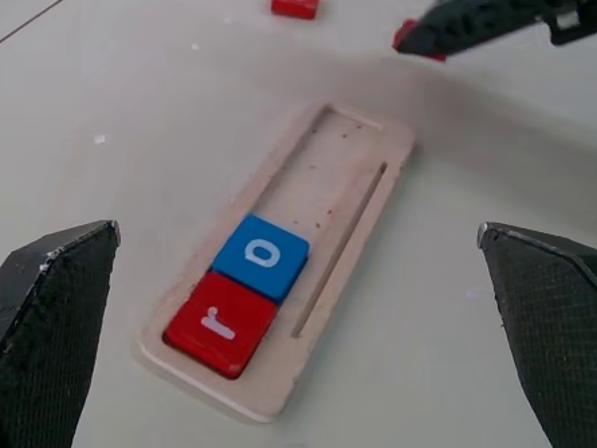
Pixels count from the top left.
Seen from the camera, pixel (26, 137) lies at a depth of twenty-five centimetres.
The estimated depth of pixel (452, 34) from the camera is twenty-seven centimetres.
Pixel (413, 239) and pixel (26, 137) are nineteen centimetres apart.
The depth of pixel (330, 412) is nineteen centimetres.
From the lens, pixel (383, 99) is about thirty centimetres away.
